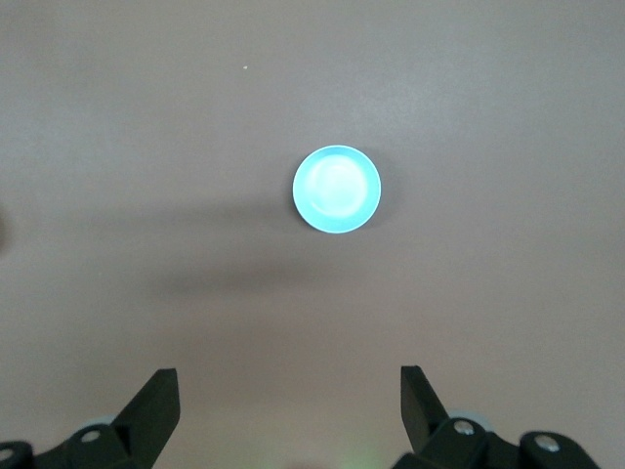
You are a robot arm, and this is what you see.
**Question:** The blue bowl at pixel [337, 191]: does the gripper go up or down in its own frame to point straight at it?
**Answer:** Go up.

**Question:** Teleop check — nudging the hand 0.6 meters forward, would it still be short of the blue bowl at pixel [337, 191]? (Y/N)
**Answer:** N

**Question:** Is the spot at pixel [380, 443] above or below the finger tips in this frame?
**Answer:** The spot at pixel [380, 443] appears below the finger tips in the frame.

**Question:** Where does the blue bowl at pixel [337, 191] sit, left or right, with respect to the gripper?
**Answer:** The answer is right.

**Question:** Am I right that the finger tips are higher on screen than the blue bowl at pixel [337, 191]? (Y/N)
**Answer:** N.

